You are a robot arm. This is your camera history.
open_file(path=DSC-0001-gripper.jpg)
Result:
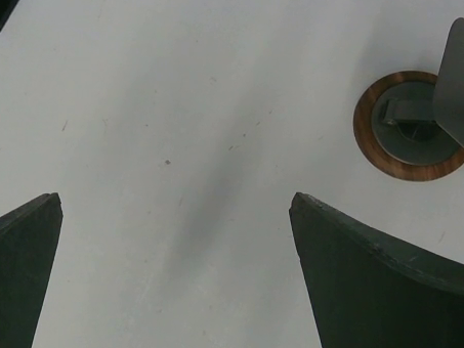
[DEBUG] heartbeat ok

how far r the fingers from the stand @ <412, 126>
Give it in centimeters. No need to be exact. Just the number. 26
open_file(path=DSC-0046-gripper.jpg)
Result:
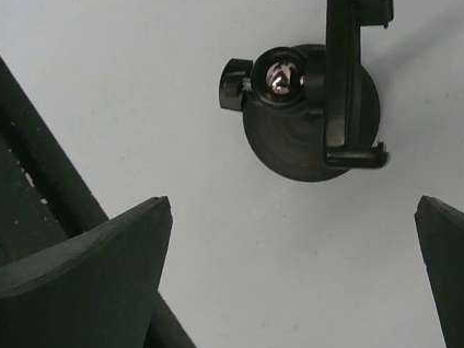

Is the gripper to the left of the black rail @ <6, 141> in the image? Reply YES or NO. NO
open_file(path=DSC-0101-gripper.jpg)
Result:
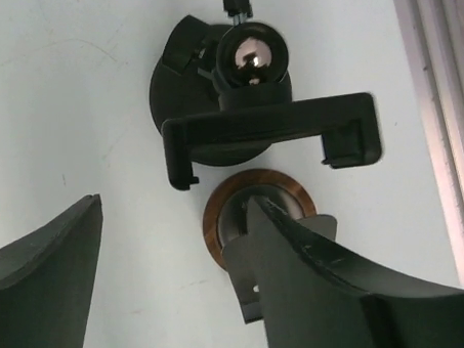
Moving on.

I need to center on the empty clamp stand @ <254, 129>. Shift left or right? right
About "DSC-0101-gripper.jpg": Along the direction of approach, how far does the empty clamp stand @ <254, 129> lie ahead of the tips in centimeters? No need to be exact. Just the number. 3
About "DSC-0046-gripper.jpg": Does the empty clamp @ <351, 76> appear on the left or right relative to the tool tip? right
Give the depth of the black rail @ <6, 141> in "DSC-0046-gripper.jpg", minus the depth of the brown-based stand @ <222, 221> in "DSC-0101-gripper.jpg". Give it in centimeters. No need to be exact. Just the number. 7
